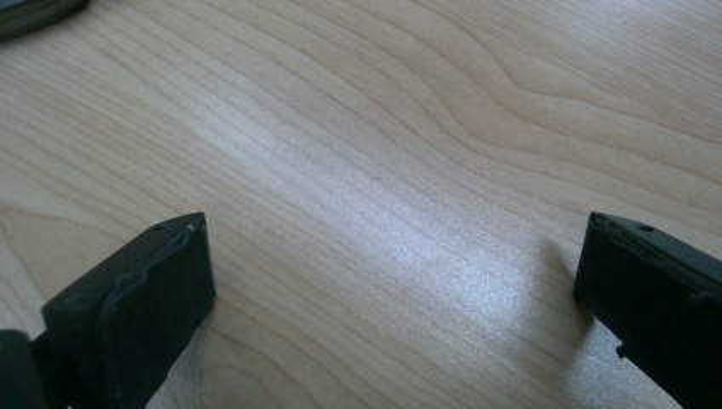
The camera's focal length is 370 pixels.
Depth to the spot at (680, 270), please. Use m. Answer in JSON.
Answer: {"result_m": 0.062}
What's the distance between the spot at (365, 387) and the spot at (186, 31) in m? Answer in JSON.
Answer: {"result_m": 0.130}
I need to know which is nearer the camera, the spot at (94, 253) or the spot at (186, 31). Answer in JSON.
Answer: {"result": "spot at (94, 253)"}
Between the spot at (235, 157) and the spot at (365, 387), which is further from where the shot was taken? Answer in JSON.
Answer: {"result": "spot at (235, 157)"}
Would the spot at (264, 278) be more than 0.06 m from the camera in this shot? Answer in JSON.
Answer: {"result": true}
Give an estimate of the distance between the spot at (264, 278) and the spot at (680, 270). Use m. Answer in JSON.
Answer: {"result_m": 0.089}
what's the real distance the spot at (94, 253) to the spot at (562, 317)
Use m. Answer in JSON.
Answer: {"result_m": 0.129}
Depth reading at the spot at (562, 317) in m? Answer in JSON.
Answer: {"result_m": 0.097}
